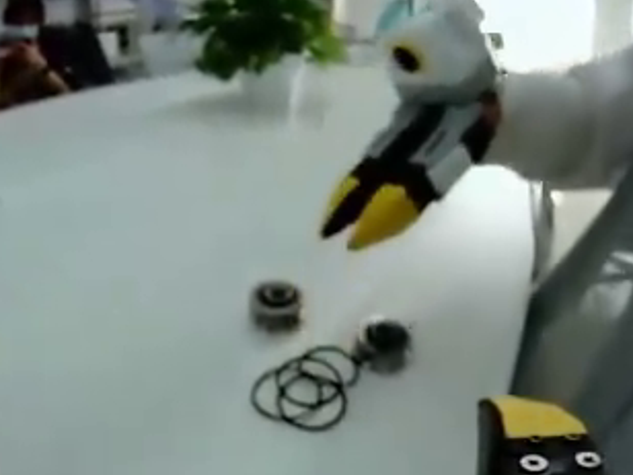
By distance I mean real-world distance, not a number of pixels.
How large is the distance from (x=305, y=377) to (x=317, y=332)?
0.154 ft

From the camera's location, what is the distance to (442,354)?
0.310 metres

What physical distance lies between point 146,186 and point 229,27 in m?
0.474

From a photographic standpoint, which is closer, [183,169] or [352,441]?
[352,441]

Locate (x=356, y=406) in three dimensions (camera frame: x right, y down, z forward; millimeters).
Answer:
(29, 106, 263)

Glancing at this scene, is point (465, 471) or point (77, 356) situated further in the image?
point (77, 356)

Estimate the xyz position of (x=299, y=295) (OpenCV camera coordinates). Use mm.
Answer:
(-13, 44, 330)

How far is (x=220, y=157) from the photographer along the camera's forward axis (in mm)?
636

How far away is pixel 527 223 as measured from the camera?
1.714 ft

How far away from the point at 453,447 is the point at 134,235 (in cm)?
35.0

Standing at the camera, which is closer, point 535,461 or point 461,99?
point 535,461

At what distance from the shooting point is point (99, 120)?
31.71 inches

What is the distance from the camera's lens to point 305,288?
36.9cm

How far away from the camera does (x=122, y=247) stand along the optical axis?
393 mm

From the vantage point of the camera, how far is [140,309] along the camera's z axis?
31.9 centimetres

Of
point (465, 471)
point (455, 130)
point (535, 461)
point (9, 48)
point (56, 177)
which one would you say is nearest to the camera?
point (535, 461)

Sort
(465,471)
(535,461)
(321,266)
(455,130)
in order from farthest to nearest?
1. (321,266)
2. (455,130)
3. (465,471)
4. (535,461)

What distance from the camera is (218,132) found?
75.7 cm

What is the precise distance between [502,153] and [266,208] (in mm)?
271

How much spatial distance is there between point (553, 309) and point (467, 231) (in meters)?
0.156

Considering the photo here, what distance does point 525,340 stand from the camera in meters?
0.359

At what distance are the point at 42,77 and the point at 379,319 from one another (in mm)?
1709

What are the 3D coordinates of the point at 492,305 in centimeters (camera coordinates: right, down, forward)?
(15.9, 6.1, 36.7)
